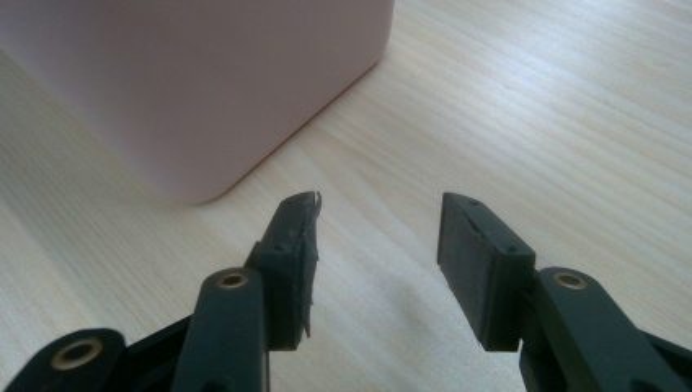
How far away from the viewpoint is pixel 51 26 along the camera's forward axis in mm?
82

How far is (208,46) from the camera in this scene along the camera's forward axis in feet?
0.319

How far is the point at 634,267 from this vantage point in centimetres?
14.5

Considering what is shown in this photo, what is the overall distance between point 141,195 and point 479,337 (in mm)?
152

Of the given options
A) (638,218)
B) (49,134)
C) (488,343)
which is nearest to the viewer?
(488,343)

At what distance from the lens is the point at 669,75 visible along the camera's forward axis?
19.8cm

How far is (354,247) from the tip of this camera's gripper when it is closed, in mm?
40

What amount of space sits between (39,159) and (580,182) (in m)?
0.259

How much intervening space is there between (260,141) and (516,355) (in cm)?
13.3

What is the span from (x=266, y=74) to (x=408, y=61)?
0.099 m

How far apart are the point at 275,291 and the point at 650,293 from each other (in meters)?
0.153

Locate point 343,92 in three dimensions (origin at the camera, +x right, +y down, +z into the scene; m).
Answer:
(-0.001, -0.056, 0.191)

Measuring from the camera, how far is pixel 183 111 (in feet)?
0.388

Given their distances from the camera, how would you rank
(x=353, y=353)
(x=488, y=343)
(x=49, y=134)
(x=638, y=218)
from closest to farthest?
1. (x=488, y=343)
2. (x=353, y=353)
3. (x=638, y=218)
4. (x=49, y=134)

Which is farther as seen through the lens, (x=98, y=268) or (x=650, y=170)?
(x=650, y=170)

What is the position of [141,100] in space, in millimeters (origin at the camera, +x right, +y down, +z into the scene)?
(-61, -29, 106)

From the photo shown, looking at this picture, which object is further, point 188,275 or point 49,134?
point 49,134

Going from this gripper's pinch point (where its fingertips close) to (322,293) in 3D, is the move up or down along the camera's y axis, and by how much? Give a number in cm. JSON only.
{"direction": "down", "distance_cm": 3.2}

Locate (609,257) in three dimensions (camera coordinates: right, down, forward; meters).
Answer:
(0.111, 0.026, 0.147)

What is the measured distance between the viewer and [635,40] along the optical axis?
0.212 meters

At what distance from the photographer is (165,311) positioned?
13.7 centimetres

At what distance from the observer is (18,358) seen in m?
0.128

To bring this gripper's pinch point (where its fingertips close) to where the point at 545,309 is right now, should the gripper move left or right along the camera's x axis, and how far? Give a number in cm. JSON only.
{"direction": "right", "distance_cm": 2.7}

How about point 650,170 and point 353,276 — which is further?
point 650,170

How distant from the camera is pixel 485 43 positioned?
8.30 inches

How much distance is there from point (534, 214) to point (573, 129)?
0.058 metres

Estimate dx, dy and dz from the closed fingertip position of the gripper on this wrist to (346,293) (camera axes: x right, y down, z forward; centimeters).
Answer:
(-0.8, 3.2, 2.8)
